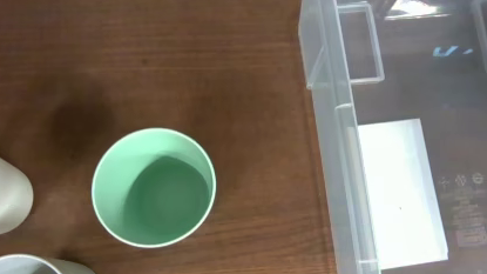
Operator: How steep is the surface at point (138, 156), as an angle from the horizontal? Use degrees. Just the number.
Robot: 86
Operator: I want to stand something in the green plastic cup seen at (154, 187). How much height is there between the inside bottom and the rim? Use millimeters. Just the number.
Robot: 83
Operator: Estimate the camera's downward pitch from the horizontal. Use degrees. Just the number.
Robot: 74
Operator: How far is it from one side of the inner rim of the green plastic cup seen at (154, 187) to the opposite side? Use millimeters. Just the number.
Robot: 71
